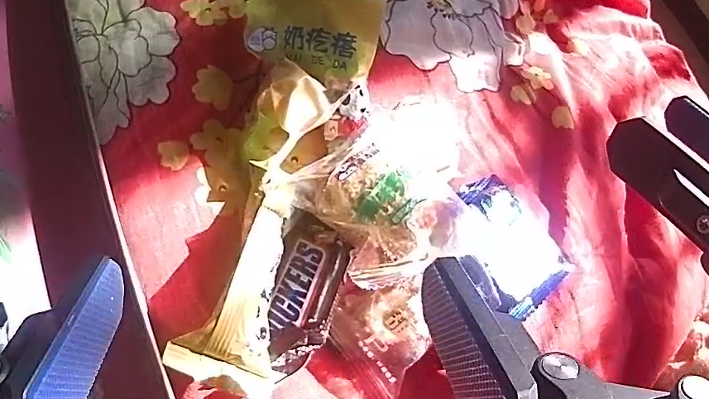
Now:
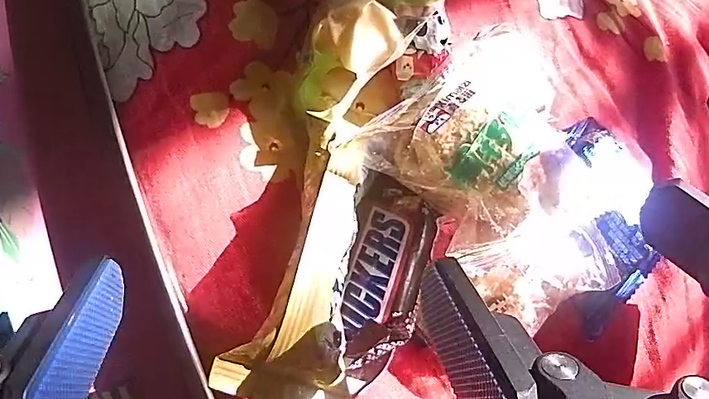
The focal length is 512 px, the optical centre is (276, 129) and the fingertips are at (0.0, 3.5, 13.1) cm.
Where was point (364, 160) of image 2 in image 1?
[292, 200]
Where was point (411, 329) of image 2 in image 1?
[326, 335]
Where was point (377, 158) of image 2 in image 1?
[301, 199]
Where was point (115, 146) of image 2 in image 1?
[100, 177]
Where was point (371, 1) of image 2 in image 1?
[305, 75]
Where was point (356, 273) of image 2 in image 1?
[281, 288]
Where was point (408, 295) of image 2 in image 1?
[322, 306]
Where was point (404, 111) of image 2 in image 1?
[326, 163]
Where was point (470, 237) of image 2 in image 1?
[370, 261]
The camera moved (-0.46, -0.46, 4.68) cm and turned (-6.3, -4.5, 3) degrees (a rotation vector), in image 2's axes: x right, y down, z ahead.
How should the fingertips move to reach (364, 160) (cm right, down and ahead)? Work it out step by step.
Same point in image 1: (292, 200)
Lens distortion: small
Without the rotation = (292, 200) rotated by (6.3, 4.5, -3) degrees = (334, 142)
Parallax in x = 334 - 364 = -30 px
Pixels from centre = 334 - 276 = 58 px
Depth = (focal length × move right - pixels from centre × move ahead) / parallax = (512 × (-0.46) - 58 × 4.68) / (-30) = (-235.52 - 271.44) / (-30) = -506.96 / (-30) = 16.9 cm
Right of the camera = (x - centre x) × depth / focal length = (364 - 276) × 16.9 / 512 = 2.9 cm
Down from the camera = (y - centre y) × depth / focal length = (160 - 129) × 16.9 / 512 = 1.0 cm
Offset = (right, down, depth) - fingertips = (2.9, 1.0, 16.9) - (0.0, 3.5, 13.1) = (2.9, -2.5, 3.8) cm
Between the fingers? no
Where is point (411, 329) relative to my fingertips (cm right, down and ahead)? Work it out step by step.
Same point in image 1: (326, 335)
Lens distortion: large, but it mostly cancels out here
Without the rotation = (326, 335) rotated by (6.3, 4.5, -3) degrees = (373, 270)
Parallax in y = 270 - 329 = -59 px
Pixels from centre = 270 - 129 = 141 px
Depth = (focal length × move down - pixels from centre × move ahead) / parallax = (512 × (-0.46) - 141 × 4.68) / (-59) = (-235.52 - 659.88) / (-59) = -895.4 / (-59) = 15.2 cm
Right of the camera ≈ 4.3 cm
Down from the camera ≈ 6.4 cm
Offset = (right, down, depth) - fingertips = (4.3, 6.4, 15.2) - (0.0, 3.5, 13.1) = (4.3, 2.9, 2.1) cm
Between the fingers? no
